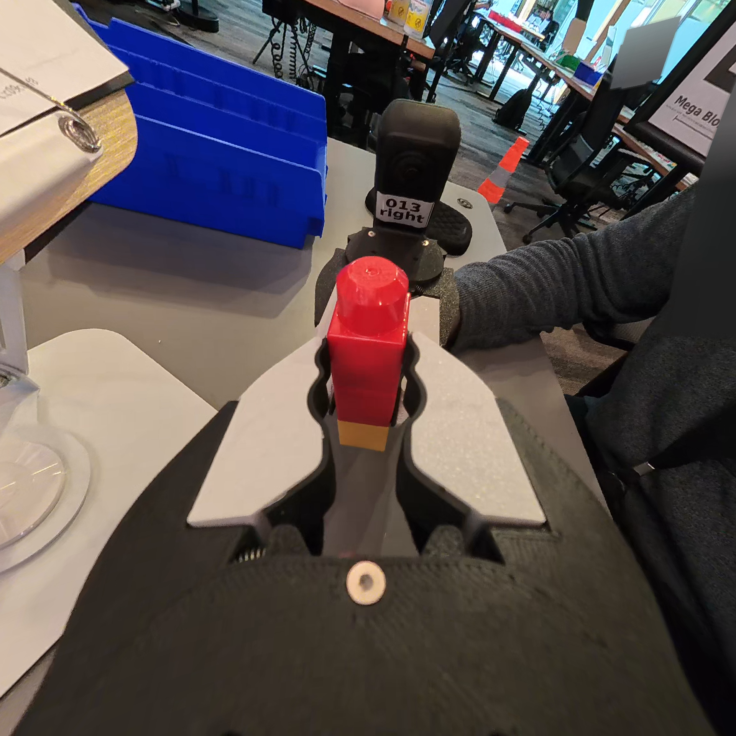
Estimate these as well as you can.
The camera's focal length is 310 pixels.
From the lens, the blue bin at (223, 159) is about 29.0 cm away.
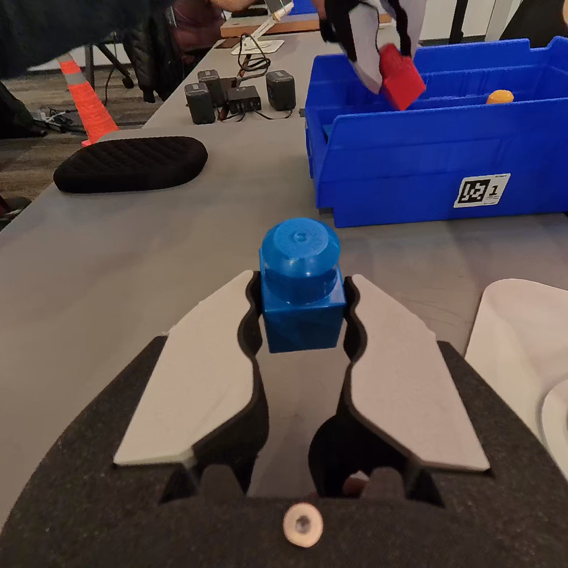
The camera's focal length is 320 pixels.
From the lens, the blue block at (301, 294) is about 11.2 cm away.
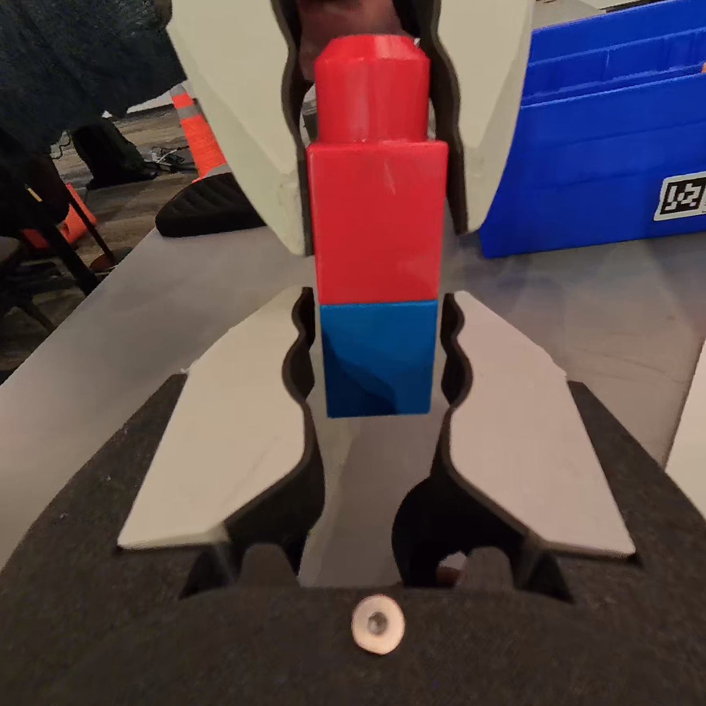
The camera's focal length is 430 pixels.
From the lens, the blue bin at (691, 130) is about 21.7 cm away.
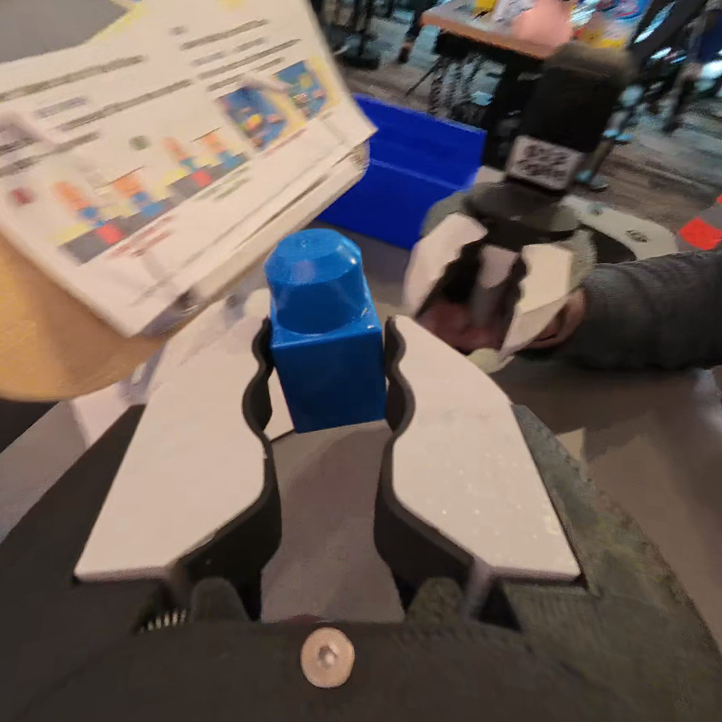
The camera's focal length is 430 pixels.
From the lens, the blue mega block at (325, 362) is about 12.0 cm away.
